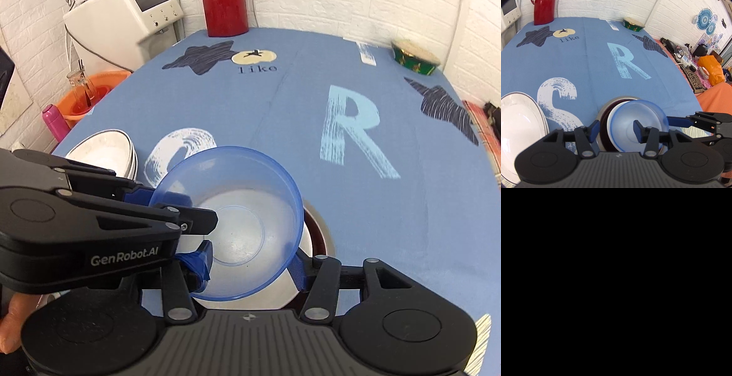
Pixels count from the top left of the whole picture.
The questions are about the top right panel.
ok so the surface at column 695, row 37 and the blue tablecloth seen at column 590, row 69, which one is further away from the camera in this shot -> The surface at column 695, row 37
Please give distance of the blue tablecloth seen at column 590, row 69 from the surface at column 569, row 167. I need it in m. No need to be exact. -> 0.29 metres
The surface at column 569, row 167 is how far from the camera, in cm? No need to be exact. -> 4 centimetres
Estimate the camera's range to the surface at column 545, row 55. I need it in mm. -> 275 millimetres
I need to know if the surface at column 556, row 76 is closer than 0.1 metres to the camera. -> No
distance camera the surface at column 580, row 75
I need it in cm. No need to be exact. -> 28 centimetres
